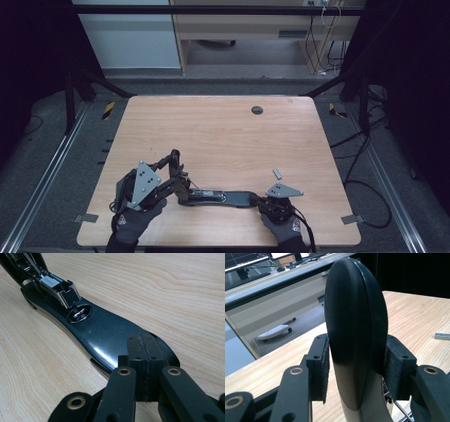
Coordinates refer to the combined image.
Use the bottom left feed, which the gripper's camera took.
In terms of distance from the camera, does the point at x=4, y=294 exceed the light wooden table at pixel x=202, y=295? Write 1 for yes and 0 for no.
1
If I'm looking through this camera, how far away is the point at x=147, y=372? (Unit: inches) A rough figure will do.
About 3 in from the camera.
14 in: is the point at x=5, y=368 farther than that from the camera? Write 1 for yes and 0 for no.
0
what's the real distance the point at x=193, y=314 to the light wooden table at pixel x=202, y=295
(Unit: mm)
Straight line: 32 mm.
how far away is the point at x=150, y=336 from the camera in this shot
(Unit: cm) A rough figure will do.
I'd say 10 cm.
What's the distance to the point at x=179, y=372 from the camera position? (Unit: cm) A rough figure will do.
It's about 7 cm away.
